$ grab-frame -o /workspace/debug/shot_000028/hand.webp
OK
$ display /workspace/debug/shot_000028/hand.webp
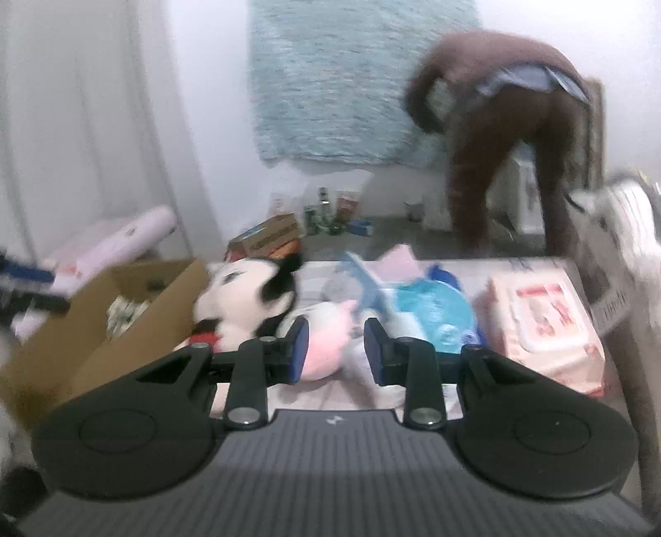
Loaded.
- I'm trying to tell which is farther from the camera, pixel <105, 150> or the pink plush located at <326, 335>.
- For pixel <105, 150> versus the pink plush located at <326, 335>, the deeper object is pixel <105, 150>.
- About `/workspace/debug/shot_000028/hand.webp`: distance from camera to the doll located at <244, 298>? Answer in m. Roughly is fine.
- In camera coordinates, the doll located at <244, 298> has a depth of 0.4 m.
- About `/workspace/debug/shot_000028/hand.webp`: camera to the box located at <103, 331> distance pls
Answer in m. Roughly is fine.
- The range from the camera to the box located at <103, 331> is 0.5 m.
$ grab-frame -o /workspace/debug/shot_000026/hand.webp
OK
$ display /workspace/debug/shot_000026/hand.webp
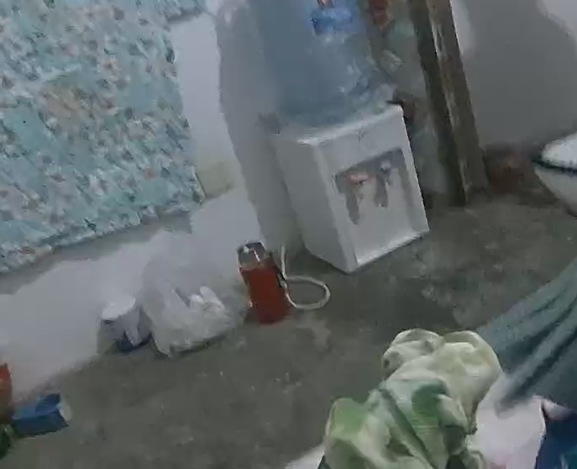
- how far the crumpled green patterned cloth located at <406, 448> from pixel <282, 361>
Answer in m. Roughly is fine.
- The Euclidean distance from the crumpled green patterned cloth located at <406, 448> to pixel <282, 361> measures 1.3 m.
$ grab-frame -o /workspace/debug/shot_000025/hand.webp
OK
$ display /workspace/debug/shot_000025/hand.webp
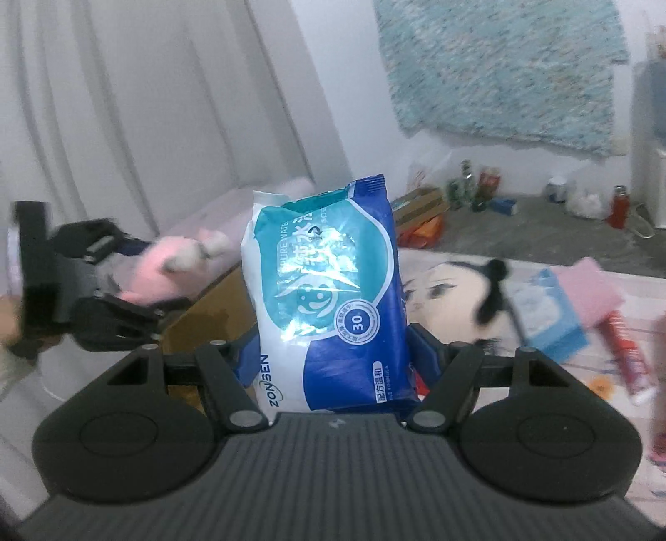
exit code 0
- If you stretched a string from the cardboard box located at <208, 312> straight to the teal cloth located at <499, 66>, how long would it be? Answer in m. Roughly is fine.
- The distance separating the cardboard box located at <208, 312> and the teal cloth located at <499, 66> is roughly 1.7 m.
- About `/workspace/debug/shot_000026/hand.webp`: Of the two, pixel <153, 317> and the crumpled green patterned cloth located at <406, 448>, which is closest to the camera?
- Between pixel <153, 317> and the crumpled green patterned cloth located at <406, 448>, the one that comes first in depth is the crumpled green patterned cloth located at <406, 448>.
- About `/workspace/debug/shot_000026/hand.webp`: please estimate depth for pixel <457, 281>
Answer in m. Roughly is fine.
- Looking through the camera, pixel <457, 281> is about 1.4 m away.
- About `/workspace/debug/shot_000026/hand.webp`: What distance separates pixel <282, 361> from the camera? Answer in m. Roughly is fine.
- The camera is separated from pixel <282, 361> by 1.4 m.
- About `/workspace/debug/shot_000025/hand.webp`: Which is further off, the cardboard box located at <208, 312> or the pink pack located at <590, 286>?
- Of the cardboard box located at <208, 312> and the pink pack located at <590, 286>, the more distant from the viewpoint is the cardboard box.
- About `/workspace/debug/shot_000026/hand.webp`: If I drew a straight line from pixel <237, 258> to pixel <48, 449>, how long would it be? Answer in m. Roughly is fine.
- The actual distance between pixel <237, 258> and pixel <48, 449> is close to 0.7 m.
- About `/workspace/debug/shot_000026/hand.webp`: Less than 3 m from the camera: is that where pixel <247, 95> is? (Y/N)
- Y
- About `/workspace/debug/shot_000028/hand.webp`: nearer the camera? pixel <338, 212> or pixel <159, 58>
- Out of pixel <338, 212> and pixel <159, 58>, closest to the camera is pixel <159, 58>.
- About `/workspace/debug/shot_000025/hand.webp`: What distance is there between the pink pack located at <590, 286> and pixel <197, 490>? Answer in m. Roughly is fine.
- A string stretched from the pink pack located at <590, 286> to pixel <197, 490> would measure 0.5 m.
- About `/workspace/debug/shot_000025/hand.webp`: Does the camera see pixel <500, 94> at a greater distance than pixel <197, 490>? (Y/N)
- Y
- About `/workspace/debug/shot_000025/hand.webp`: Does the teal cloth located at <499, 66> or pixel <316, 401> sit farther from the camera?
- Measured from the camera, the farther of the teal cloth located at <499, 66> and pixel <316, 401> is the teal cloth located at <499, 66>.
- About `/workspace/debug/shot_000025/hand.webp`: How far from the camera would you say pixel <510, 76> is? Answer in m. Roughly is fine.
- Looking through the camera, pixel <510, 76> is about 1.2 m away.
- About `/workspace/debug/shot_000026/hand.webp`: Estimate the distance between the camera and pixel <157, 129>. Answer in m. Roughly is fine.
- The distance from the camera to pixel <157, 129> comes out to 1.6 m.
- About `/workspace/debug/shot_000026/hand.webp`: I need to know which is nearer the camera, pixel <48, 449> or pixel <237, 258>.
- Between pixel <48, 449> and pixel <237, 258>, the lens is nearest to pixel <48, 449>.
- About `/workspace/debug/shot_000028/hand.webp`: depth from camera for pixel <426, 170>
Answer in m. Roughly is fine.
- The distance between the lens and pixel <426, 170> is 1.7 m.
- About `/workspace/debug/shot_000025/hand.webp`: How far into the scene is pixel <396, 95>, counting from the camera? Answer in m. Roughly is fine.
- The distance from the camera to pixel <396, 95> comes out to 1.7 m.
